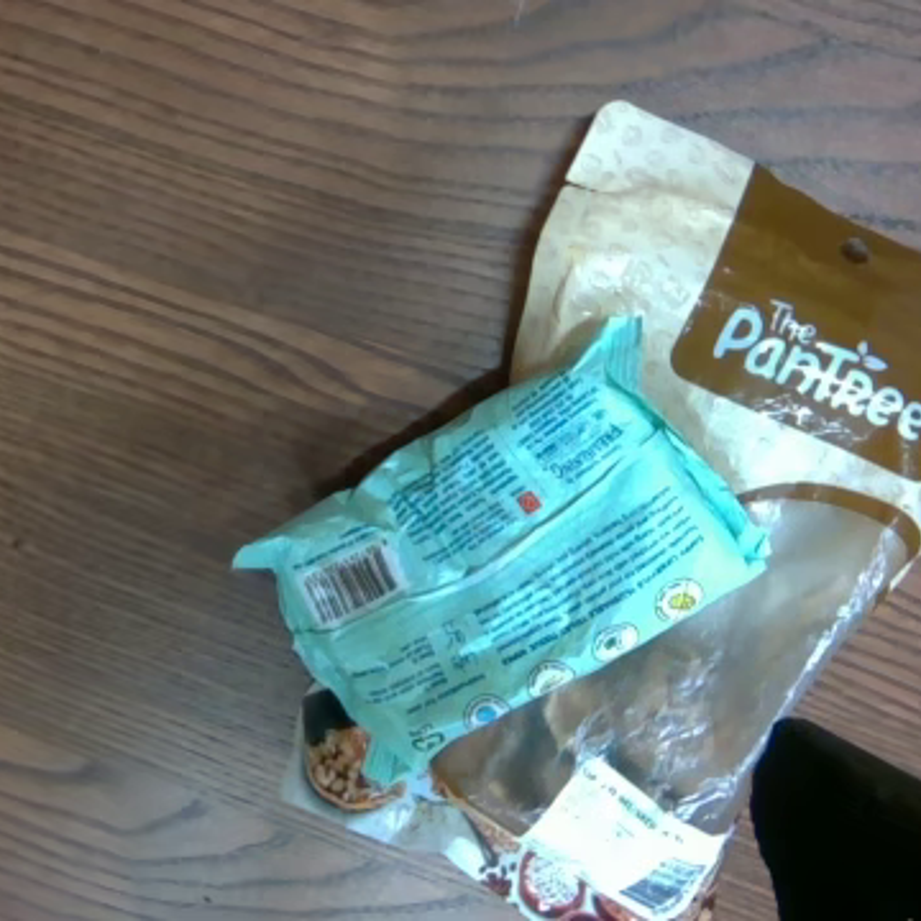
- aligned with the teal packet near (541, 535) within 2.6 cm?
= No
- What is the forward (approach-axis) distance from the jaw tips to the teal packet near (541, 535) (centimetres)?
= 11.4
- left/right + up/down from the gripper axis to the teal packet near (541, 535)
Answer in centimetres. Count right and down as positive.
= 5.0, 3.9
